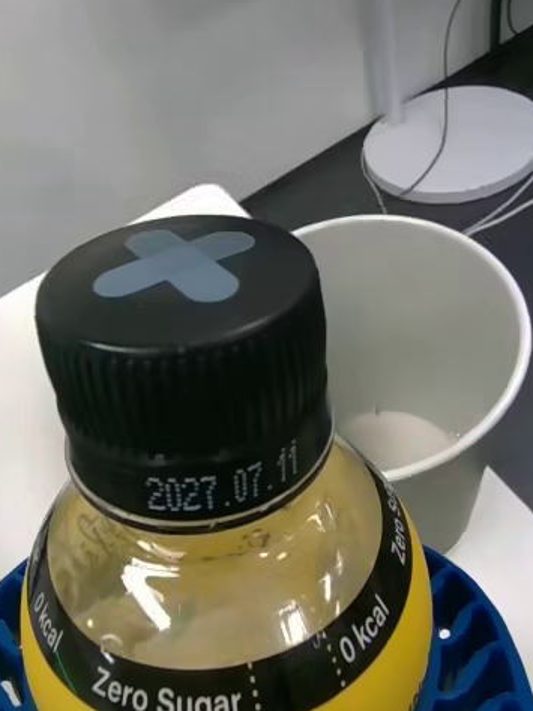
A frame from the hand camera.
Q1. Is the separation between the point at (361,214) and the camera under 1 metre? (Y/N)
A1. N

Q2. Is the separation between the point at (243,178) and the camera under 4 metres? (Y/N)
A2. Y

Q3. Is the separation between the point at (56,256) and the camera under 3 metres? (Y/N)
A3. Y

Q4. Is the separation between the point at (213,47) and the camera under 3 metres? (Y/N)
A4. Y

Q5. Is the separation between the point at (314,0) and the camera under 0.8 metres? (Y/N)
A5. N

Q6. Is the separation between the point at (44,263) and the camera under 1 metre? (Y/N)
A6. N

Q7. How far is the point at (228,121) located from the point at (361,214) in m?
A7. 0.50

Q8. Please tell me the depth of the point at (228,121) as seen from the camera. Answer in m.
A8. 1.80

